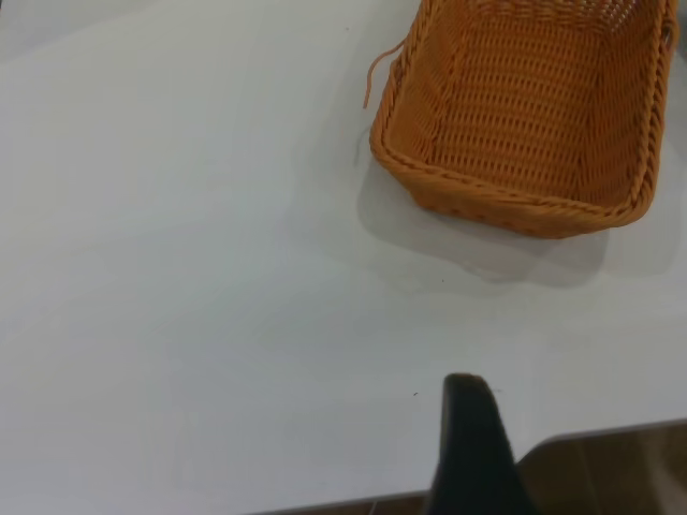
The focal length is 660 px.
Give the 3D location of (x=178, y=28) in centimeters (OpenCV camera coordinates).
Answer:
(-16.7, -23.1, 64.5)

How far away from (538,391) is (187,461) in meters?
0.253

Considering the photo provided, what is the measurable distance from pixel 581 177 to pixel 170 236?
13.30 inches

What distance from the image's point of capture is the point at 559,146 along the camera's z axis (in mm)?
556

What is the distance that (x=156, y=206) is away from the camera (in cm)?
55.5

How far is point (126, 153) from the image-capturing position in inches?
22.83

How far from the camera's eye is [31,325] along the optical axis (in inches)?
20.06

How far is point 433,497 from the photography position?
0.282 ft

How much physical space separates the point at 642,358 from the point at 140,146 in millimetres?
445

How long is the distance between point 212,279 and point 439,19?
28.6cm

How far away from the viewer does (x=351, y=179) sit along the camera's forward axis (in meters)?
0.562

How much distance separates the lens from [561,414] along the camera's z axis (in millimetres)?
466

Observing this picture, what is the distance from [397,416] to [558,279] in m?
0.167

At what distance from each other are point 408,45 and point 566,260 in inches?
8.20

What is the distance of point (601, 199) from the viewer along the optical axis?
47.8cm

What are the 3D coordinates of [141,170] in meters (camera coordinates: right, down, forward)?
(-0.181, -0.083, 0.572)

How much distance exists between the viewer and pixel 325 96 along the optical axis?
60.3cm

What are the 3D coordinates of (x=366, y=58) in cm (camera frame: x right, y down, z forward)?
(1.5, -19.5, 62.1)

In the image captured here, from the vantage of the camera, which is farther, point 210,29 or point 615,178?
point 210,29
